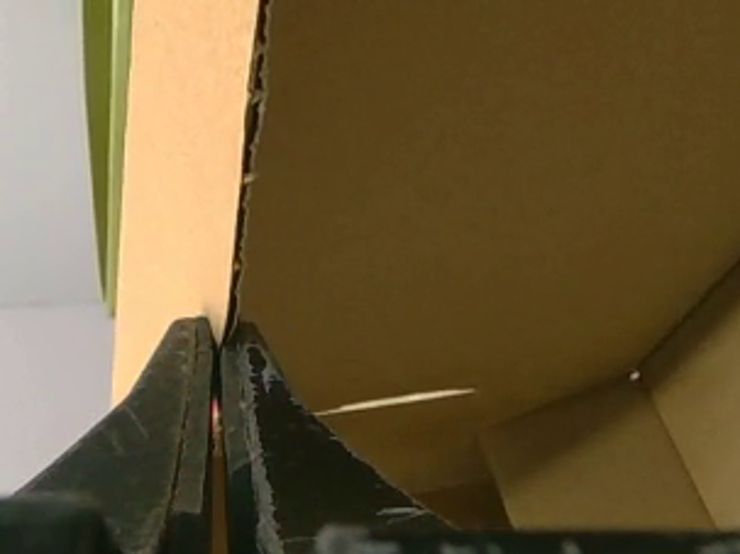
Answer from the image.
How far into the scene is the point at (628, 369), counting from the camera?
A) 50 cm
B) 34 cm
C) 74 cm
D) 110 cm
B) 34 cm
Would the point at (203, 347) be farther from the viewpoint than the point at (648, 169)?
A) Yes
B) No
B) No
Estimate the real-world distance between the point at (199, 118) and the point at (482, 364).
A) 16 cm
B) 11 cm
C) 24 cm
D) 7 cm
A) 16 cm
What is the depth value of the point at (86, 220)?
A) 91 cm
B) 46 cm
A) 91 cm
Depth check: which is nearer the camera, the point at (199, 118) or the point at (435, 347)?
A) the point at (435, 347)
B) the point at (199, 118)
B) the point at (199, 118)
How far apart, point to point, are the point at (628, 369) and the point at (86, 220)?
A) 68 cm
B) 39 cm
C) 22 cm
A) 68 cm
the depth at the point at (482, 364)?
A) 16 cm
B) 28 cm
B) 28 cm
